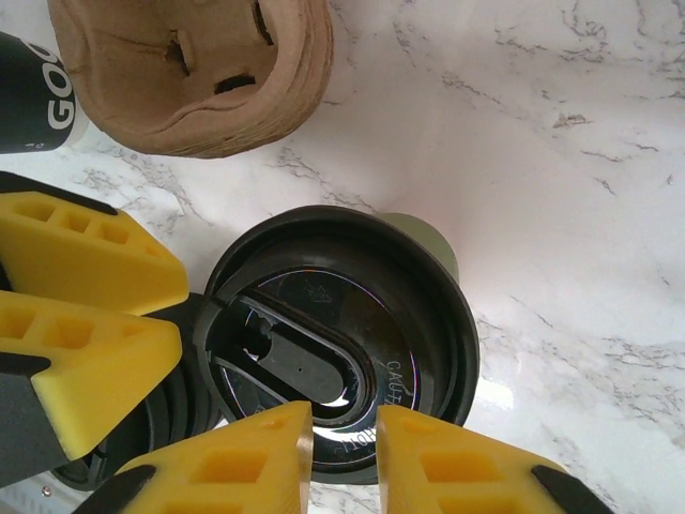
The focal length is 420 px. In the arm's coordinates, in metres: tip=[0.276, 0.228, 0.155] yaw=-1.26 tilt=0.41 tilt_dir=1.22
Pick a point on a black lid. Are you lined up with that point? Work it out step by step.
Black lid: at (329, 311)
Where the gripper would land: (368, 385)
Gap right in the picture: about -0.012 m
Gap up in the picture: about 0.019 m
Picture right, in the arm's axes = (cos(yaw), sin(yaw)) = (cos(-1.26), sin(-1.26)) = (0.306, -0.952)
Picture up, in the arm's axes = (-sin(yaw), cos(yaw)) = (0.952, 0.306)
Move = gap right * picture right + gap up * picture up = -0.012 * (0.306, -0.952) + 0.019 * (0.952, 0.306) = (0.014, 0.017) m
New position = tip + move = (0.276, 0.228) + (0.014, 0.017) = (0.290, 0.245) m
Distance to move = sqrt(0.014^2 + 0.017^2) = 0.022 m
Lined up (within 0.02 m)? 0.022 >= 0.02, so no
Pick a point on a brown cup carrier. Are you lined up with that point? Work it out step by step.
Brown cup carrier: at (177, 77)
Where the gripper would land: (368, 385)
Gap right in the picture: about -0.120 m
Gap up in the picture: about 0.104 m
Picture right, in the arm's axes = (cos(yaw), sin(yaw)) = (cos(-1.26), sin(-1.26)) = (0.306, -0.952)
Picture up, in the arm's axes = (-sin(yaw), cos(yaw)) = (0.952, 0.306)
Move = gap right * picture right + gap up * picture up = -0.120 * (0.306, -0.952) + 0.104 * (0.952, 0.306) = (0.062, 0.146) m
New position = tip + move = (0.276, 0.228) + (0.062, 0.146) = (0.338, 0.374) m
Distance to move = sqrt(0.062^2 + 0.146^2) = 0.159 m
Lined up (within 0.02 m)? 0.159 >= 0.02, so no
